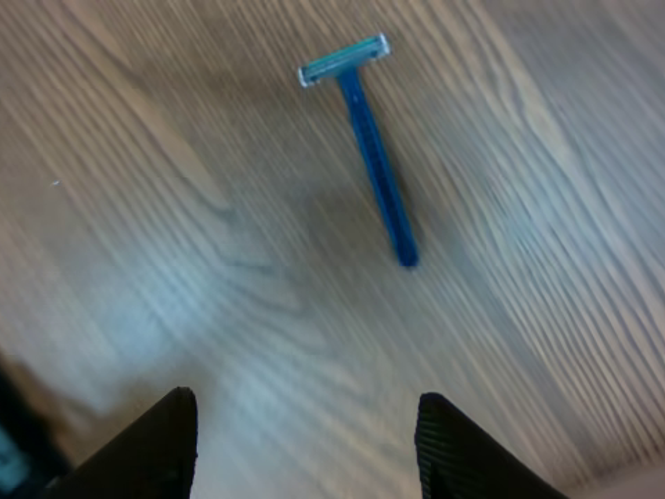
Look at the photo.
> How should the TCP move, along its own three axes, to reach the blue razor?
right by 14 mm, up by 58 mm, forward by 160 mm
